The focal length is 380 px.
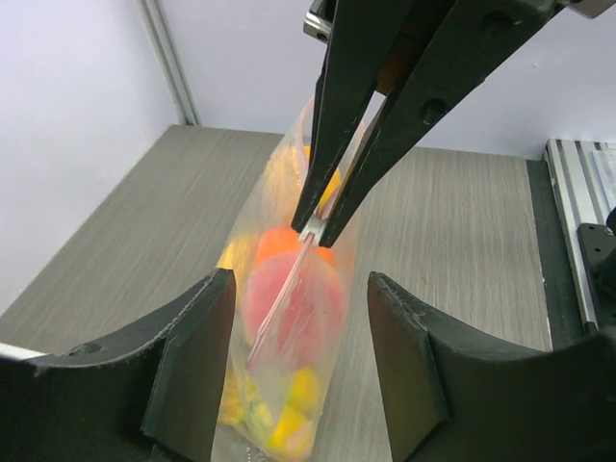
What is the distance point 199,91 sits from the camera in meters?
0.79

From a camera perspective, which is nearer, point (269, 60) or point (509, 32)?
point (509, 32)

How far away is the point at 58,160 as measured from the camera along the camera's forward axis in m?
0.57

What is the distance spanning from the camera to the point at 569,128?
648 mm

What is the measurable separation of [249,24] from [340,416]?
63.5 cm

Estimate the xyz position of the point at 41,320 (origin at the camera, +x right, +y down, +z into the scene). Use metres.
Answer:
(-0.363, 0.118, 0.507)

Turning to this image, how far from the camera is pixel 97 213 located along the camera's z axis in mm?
640

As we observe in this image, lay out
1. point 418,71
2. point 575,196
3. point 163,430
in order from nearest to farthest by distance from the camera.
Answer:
point 163,430 < point 418,71 < point 575,196

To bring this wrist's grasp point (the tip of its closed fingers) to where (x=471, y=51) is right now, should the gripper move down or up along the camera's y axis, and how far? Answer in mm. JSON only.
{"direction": "up", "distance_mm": 69}

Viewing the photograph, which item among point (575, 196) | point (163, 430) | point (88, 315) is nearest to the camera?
point (163, 430)

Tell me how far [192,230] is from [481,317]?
430mm

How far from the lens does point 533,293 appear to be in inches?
18.52

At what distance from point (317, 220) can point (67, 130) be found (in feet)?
1.87

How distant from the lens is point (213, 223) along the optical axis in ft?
1.97

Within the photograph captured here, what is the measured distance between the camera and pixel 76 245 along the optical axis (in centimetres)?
59.4

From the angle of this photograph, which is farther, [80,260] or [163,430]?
[80,260]

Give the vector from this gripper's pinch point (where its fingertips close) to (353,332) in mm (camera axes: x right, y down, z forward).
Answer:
(57, 102, 307)

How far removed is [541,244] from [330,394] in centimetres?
37.2

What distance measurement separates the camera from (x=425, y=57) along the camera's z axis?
0.364 feet

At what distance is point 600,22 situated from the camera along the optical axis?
1.739 ft

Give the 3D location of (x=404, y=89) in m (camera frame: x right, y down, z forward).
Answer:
(0.031, -0.046, 0.122)

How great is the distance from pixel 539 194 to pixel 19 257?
0.79 m

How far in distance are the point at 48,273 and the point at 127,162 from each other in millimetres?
248

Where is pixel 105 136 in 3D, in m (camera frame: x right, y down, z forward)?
(-0.350, -0.167, 0.645)

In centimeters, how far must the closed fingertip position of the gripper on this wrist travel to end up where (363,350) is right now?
32.1

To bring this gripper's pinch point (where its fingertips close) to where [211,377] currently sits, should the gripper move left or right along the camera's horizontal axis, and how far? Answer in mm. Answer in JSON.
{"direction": "left", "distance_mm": 26}
